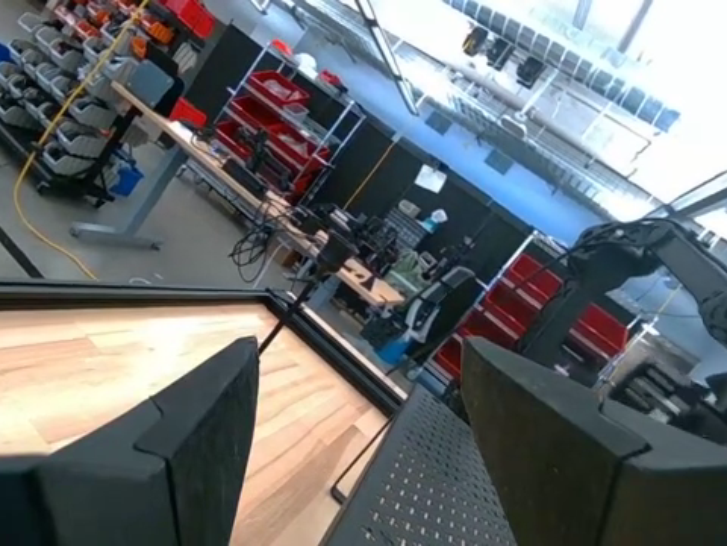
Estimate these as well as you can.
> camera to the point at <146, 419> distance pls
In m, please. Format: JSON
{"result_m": 0.07}
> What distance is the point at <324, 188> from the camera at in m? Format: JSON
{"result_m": 4.78}
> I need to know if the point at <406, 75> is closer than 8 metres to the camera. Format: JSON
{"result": true}
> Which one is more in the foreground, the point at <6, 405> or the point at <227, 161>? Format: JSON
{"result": "point at <6, 405>"}
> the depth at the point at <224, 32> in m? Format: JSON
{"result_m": 4.89}
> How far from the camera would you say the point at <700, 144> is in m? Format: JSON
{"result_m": 3.55}
